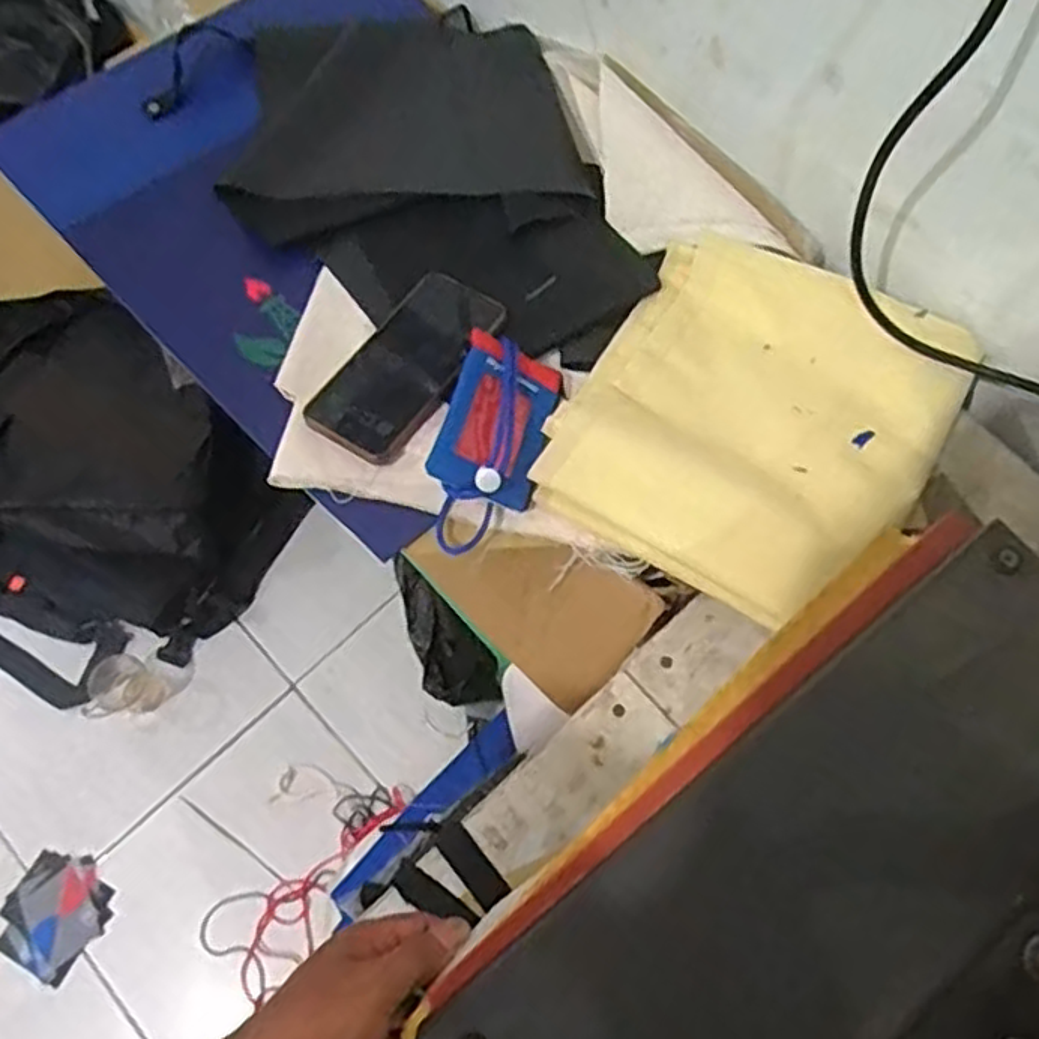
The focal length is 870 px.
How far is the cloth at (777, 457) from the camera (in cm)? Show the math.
Opposite edges: (608, 345), (909, 514)
Real span ≈ 25.3 cm
Span in pixels = √((909 - 608)² + (514 - 345)²) = 345 px
Depth = focal length · real span / span in pixels = 870 · 25.3 / 345 = 63.8 cm
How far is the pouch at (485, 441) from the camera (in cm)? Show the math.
Opposite edges: (522, 351), (450, 555)
Real span ≈ 15.4 cm
Span in pixels = √((522 - 450)² + (555 - 351)²) = 216 px
Depth = focal length · real span / span in pixels = 870 · 15.4 / 216 = 62.0 cm
